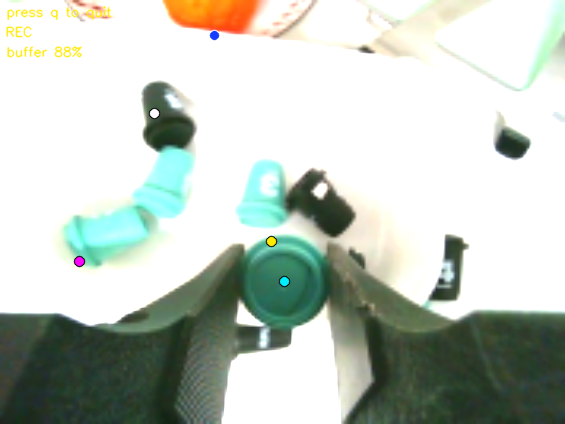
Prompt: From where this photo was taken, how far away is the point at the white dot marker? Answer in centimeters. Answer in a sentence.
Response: From the lens, the point at the white dot marker is about 22.8 cm away.

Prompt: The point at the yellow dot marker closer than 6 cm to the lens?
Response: no

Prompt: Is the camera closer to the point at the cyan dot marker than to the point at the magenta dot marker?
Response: yes

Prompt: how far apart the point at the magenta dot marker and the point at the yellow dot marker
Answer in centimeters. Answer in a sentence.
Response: The distance of the point at the magenta dot marker from the point at the yellow dot marker is about 14.9 cm.

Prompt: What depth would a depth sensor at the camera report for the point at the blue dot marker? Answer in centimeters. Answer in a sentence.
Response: The camera sees the point at the blue dot marker at a depth of 20.5 cm.

